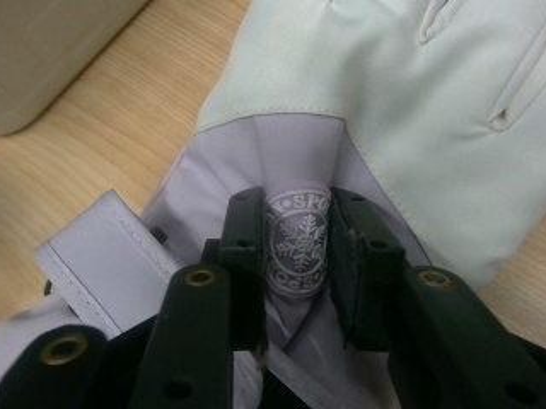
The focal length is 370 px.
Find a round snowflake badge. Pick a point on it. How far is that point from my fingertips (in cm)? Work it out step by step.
Where the fingertips would meet: at (288, 225), depth ~ 11.2 cm
Round snowflake badge: at (297, 207), depth ~ 9.6 cm
Ahead = object depth - fingertip depth = 9.6 - 11.2 = -1.6 cm
Right of the fingertips ~ 0.1 cm
Down from the fingertips ~ -0.6 cm
Distance = sqrt(ahead**2 + right**2 + down**2) = sqrt((-1.6)**2 + 0.1**2 + (-0.6)**2) = 1.7 cm
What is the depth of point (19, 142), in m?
0.202
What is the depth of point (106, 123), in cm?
19.5
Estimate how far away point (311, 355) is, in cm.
9.5
